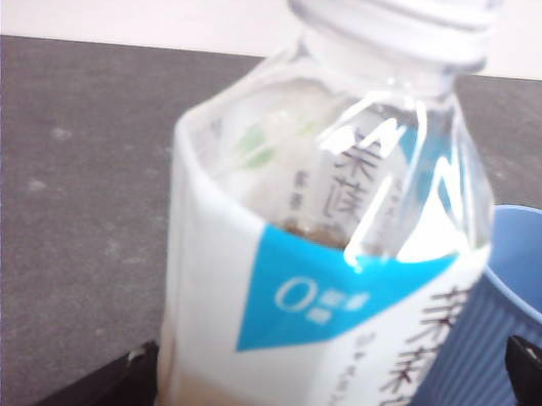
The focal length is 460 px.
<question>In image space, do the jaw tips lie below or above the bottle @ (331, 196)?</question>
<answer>below</answer>
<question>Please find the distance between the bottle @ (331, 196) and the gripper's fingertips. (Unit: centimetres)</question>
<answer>5.3 cm</answer>
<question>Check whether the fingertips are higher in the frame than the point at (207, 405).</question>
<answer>yes</answer>
